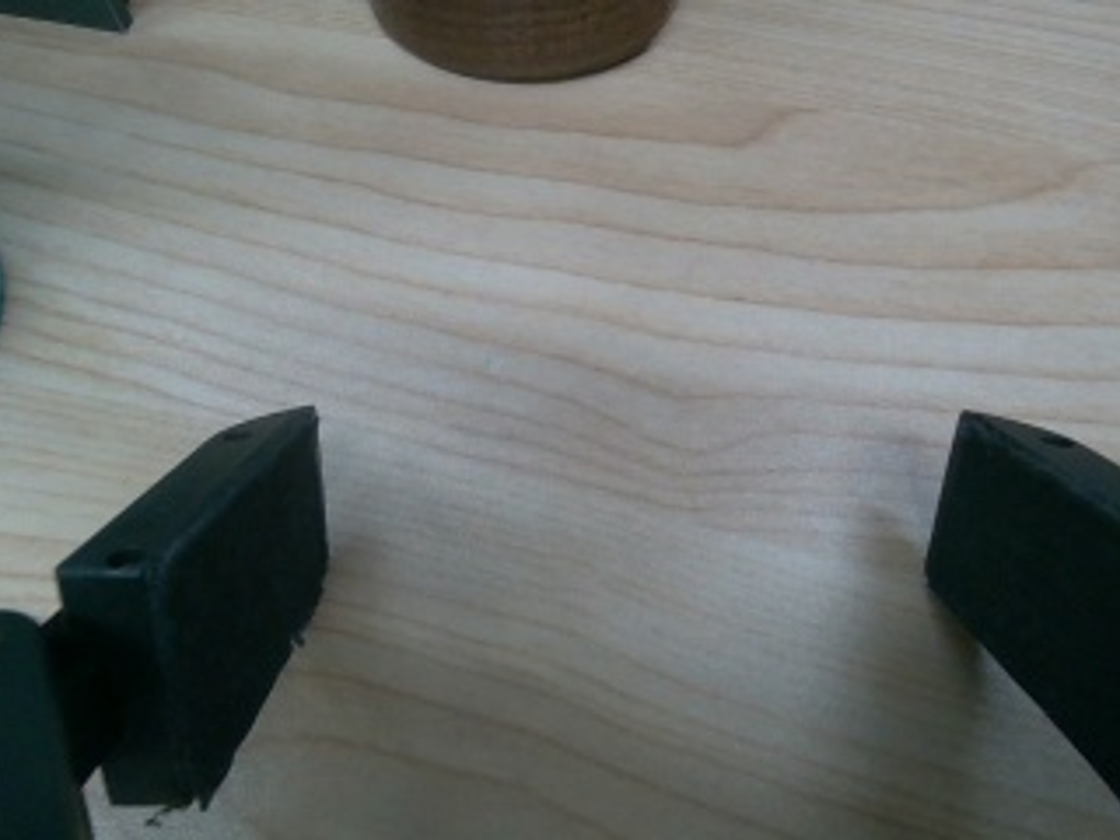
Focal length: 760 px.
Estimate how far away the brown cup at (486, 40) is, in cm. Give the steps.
Actual size ≈ 4.8 cm
Edges: (397, 40), (649, 40)
Size in the image = 649 - 397 = 252 px
Distance = focal length * actual size / size in the image = 760 * 4.8 / 252 = 14.5 cm
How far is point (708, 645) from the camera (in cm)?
9.6
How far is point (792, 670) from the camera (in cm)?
9.5
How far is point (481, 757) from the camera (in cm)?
9.1
